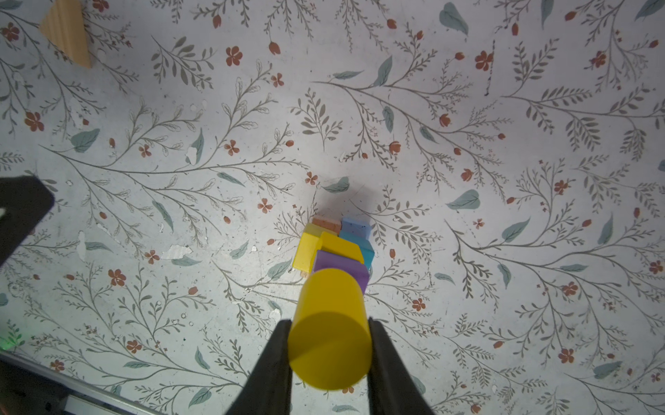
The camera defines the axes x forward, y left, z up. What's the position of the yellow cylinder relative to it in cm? (7.8, 0.0, -4.2)
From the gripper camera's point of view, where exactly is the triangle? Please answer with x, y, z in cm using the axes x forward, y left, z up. (20.3, 23.6, 14.4)
